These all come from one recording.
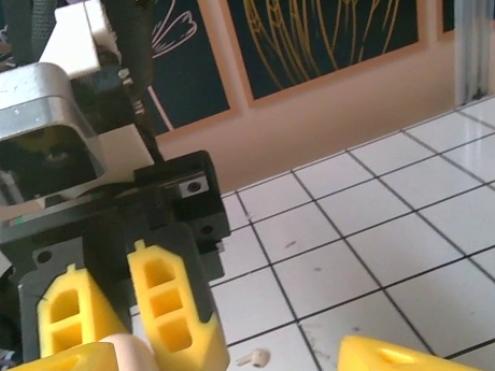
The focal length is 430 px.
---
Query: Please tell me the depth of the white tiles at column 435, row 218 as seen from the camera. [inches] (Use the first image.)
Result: About 21.5 inches.
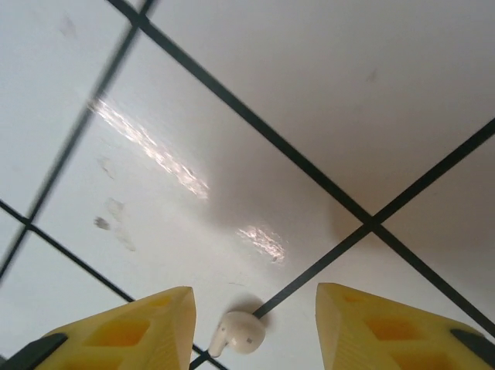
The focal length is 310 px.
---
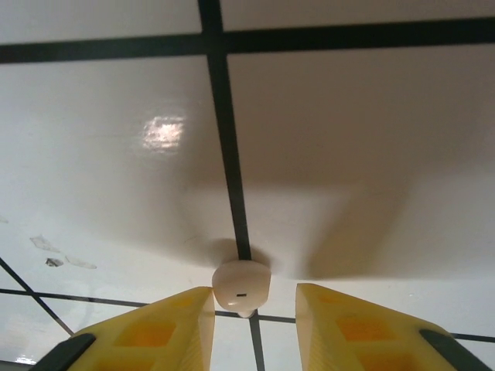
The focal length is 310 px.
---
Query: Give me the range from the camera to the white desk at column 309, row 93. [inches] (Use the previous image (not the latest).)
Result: About 3.6 inches.
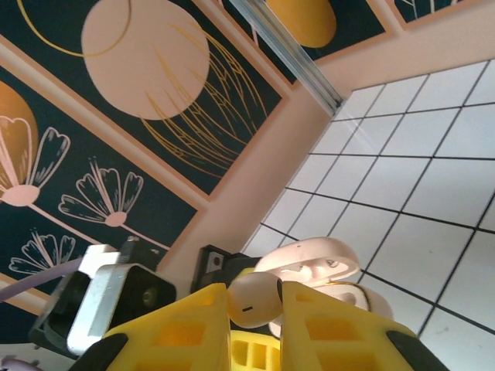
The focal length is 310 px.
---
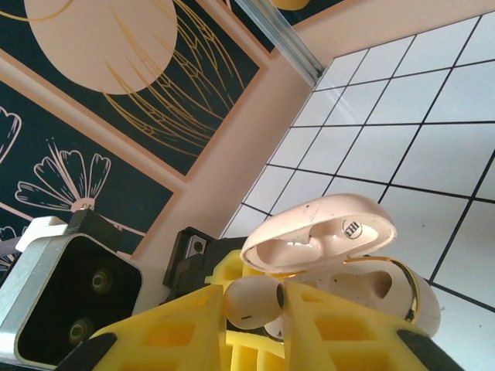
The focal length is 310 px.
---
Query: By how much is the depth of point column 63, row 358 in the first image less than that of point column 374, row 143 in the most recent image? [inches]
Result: 15.2 inches.
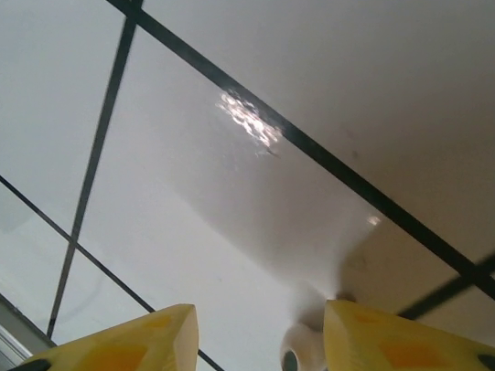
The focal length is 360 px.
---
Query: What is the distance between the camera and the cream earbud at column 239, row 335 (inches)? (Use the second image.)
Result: About 4.9 inches.
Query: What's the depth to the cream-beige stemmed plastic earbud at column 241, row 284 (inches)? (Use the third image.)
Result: About 3.6 inches.
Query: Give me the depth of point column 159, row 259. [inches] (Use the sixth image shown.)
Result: About 5.0 inches.
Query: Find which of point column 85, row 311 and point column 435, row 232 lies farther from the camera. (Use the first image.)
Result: Point column 435, row 232.
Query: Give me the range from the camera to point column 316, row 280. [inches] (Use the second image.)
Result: About 4.6 inches.
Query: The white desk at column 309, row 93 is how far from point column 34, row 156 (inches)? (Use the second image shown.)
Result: About 4.2 inches.
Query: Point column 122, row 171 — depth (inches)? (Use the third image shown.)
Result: About 3.1 inches.
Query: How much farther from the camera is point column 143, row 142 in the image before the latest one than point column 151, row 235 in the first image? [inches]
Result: 18.0 inches.
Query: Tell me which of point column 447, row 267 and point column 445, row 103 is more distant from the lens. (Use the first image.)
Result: Point column 445, row 103.
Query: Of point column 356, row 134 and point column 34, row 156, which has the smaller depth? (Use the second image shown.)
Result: Point column 356, row 134.
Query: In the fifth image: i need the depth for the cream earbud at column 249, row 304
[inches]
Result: About 3.3 inches.
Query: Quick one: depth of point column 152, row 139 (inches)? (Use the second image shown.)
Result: About 4.2 inches.
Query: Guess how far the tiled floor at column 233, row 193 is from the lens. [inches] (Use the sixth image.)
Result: About 3.9 inches.
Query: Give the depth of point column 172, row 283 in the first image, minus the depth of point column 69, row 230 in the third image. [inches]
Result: 2.0 inches.
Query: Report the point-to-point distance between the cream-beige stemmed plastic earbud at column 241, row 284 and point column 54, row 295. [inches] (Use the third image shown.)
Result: About 3.8 inches.
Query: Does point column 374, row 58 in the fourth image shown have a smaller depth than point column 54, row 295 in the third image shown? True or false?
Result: False.
